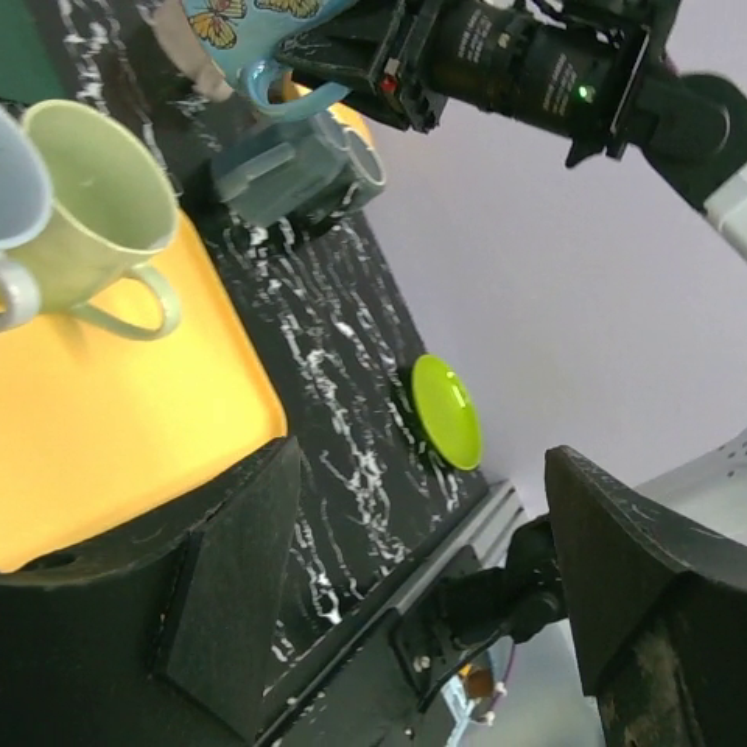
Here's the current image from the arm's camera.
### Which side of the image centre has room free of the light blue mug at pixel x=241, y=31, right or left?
right

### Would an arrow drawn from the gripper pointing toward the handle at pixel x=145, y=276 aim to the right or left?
left

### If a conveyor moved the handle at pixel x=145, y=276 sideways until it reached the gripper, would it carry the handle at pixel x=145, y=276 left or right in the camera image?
right

